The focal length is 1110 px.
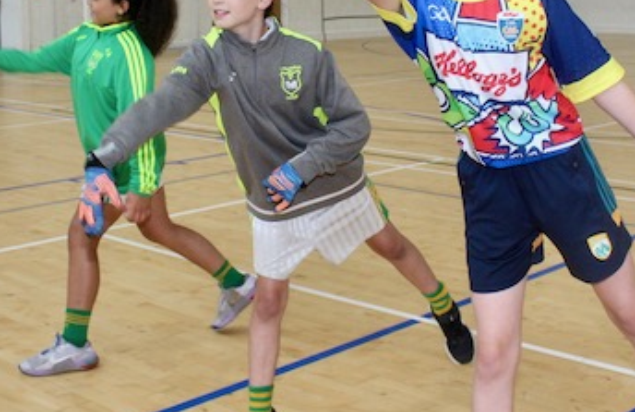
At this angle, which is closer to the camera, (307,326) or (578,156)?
(578,156)

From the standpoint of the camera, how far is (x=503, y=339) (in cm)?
282

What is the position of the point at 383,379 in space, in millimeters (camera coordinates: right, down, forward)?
(244, 653, 4214)

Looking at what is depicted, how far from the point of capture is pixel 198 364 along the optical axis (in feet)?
14.3

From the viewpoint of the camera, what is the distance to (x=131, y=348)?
179 inches

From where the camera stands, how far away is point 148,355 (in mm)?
4464

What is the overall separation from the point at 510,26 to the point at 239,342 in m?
2.39

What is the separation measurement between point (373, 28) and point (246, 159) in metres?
23.4

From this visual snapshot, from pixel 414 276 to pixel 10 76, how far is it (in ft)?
47.3

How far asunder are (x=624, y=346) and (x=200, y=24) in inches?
715

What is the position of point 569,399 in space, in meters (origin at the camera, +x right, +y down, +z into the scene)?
(0.89, 0.69, 4.02)

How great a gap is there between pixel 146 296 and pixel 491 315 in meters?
2.77

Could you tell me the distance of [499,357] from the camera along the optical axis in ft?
9.26

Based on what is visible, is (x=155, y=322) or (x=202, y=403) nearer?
(x=202, y=403)

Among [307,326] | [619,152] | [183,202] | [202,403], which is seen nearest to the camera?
[202,403]

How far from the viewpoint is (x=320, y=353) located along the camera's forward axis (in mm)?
4508

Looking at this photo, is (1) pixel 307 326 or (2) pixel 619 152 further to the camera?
(2) pixel 619 152

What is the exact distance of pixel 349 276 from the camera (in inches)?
223

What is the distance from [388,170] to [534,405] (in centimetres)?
482

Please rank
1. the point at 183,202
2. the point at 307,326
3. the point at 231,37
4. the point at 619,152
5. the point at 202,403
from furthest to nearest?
the point at 619,152 → the point at 183,202 → the point at 307,326 → the point at 202,403 → the point at 231,37

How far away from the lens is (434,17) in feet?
8.89

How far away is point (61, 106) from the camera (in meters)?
13.2

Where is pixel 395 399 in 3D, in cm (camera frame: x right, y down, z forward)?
(28, 69, 401)
